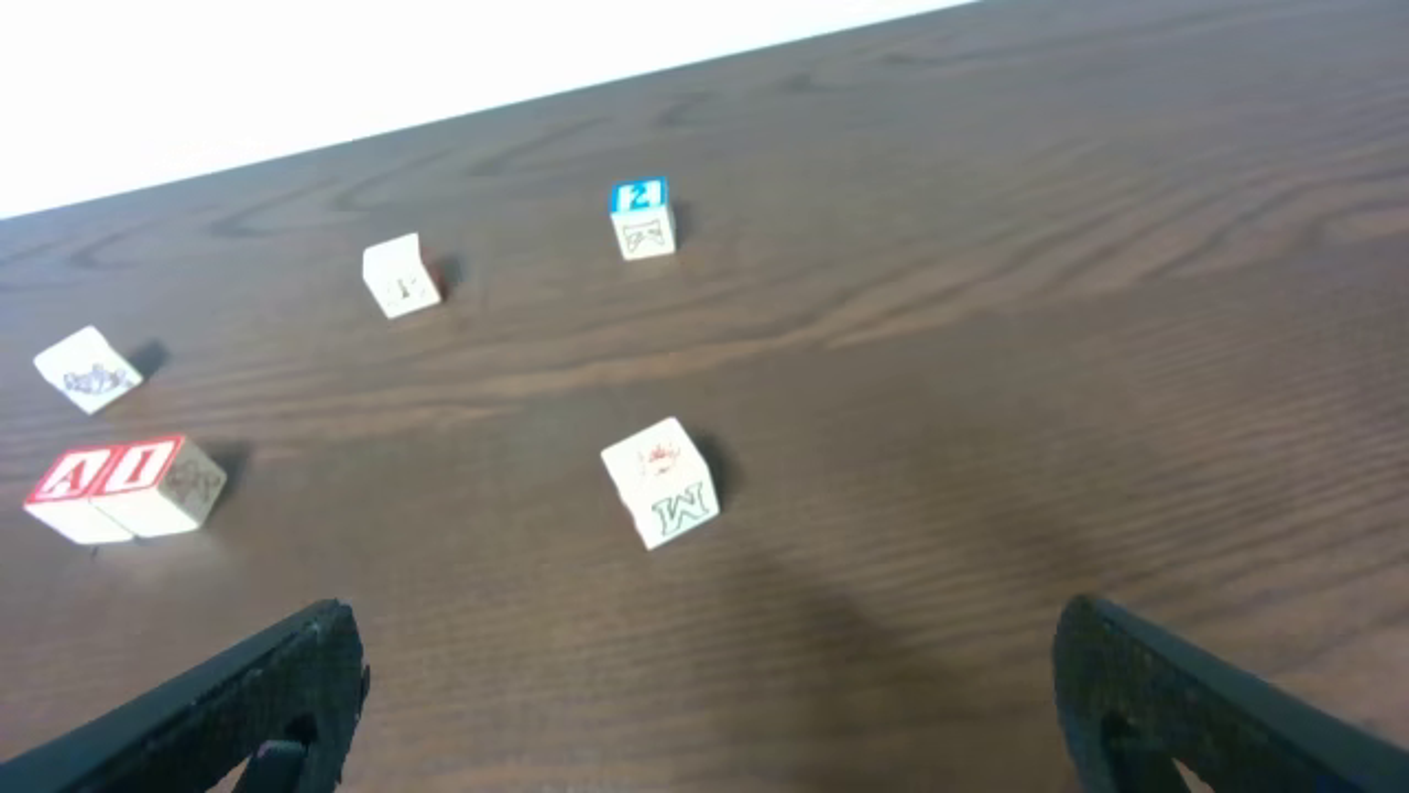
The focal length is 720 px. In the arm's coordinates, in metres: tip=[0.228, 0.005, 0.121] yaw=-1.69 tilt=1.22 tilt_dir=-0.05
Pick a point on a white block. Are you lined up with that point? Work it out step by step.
White block: at (80, 364)
Going straight down, the gripper lands: below the image
Error right in the image ≈ -0.345 m
Error up in the image ≈ 0.225 m
Image right, in the arm's axes = (cos(yaw), sin(yaw)) = (cos(-1.69), sin(-1.69)) = (-0.119, -0.993)
Image up, in the arm's axes = (-sin(yaw), cos(yaw)) = (0.993, -0.119)
Move = error right * image right + error up * image up = -0.345 * (-0.119, -0.993) + 0.225 * (0.993, -0.119) = (0.264, 0.316) m
Target = tip + move = (0.228, 0.005) + (0.264, 0.316) = (0.492, 0.321) m
Length of the move = sqrt(0.264^2 + 0.316^2) = 0.412 m
Lined up (within 0.02 m)? 0.412 >= 0.02, so no
